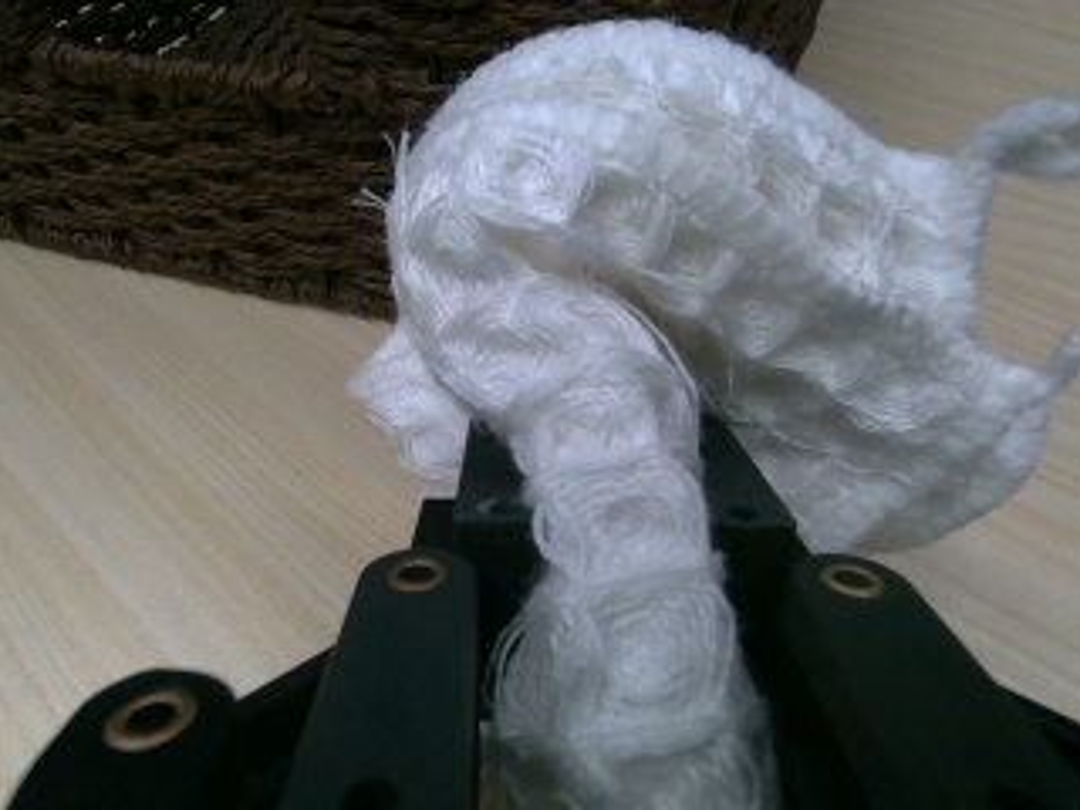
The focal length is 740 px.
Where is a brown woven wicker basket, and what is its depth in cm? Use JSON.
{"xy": [143, 133], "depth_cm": 19.4}
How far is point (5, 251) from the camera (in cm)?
25.6
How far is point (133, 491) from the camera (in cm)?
18.9
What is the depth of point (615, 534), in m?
0.072
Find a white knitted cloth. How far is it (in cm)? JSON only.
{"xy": [669, 244], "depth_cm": 8.0}
